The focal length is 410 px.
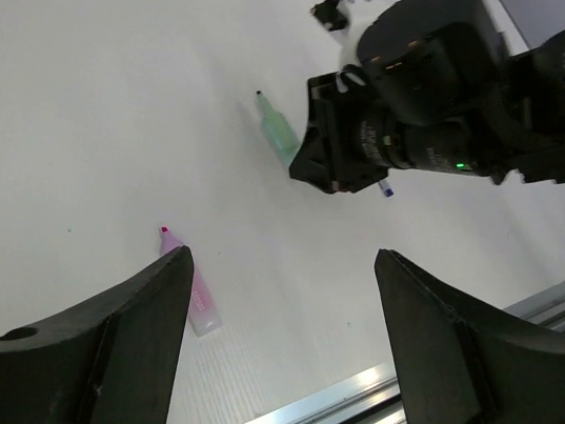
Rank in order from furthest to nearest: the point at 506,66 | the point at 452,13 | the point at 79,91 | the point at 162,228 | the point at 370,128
the point at 79,91 > the point at 162,228 > the point at 370,128 > the point at 506,66 > the point at 452,13

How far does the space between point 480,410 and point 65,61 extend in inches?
18.44

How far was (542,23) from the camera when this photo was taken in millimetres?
807

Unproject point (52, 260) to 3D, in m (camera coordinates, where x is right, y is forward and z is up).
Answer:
(-0.190, 0.342, -0.040)

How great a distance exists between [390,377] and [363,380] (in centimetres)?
3.1

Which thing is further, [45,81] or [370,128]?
[45,81]

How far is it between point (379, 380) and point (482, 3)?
0.332m

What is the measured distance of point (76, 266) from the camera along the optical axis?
346 millimetres

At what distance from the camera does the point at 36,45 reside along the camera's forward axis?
0.412m

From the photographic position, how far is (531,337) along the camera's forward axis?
0.071 m

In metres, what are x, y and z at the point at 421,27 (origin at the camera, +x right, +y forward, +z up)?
(0.072, 0.208, 0.095)

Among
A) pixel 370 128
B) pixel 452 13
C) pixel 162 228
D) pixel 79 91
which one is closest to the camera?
pixel 452 13

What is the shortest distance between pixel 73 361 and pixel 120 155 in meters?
0.359

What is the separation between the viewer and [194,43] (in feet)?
1.576

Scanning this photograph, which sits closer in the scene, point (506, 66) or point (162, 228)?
point (506, 66)

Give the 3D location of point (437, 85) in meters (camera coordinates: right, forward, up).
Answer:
(0.086, 0.224, 0.070)

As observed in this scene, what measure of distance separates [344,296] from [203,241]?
15.2 cm

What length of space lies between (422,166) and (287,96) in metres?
0.255

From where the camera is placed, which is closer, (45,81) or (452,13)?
(452,13)

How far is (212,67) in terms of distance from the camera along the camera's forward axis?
47.6 cm

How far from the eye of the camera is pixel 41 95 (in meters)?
0.394

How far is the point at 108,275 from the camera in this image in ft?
1.156

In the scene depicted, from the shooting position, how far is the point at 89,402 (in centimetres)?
7.4
